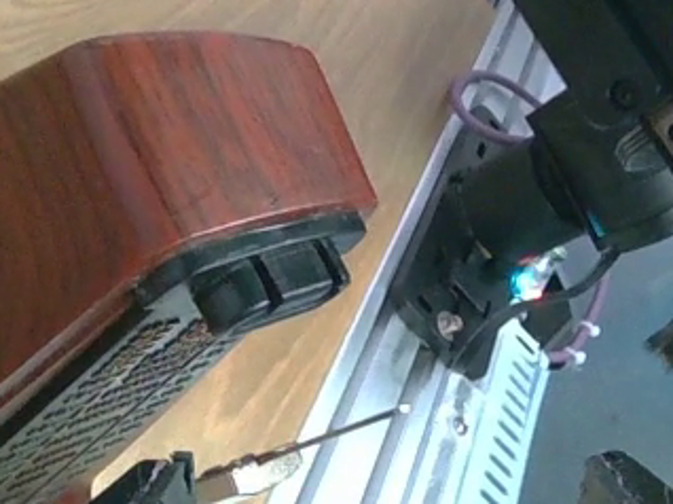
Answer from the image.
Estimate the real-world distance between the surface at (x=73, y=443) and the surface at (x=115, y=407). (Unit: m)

0.014 metres

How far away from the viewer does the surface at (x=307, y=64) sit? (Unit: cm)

10.6 centimetres

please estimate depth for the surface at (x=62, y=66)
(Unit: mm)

86 millimetres

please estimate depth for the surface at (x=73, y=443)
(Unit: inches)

5.1 inches

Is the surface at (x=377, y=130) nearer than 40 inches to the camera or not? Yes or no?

yes

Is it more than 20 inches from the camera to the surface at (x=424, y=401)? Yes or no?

no

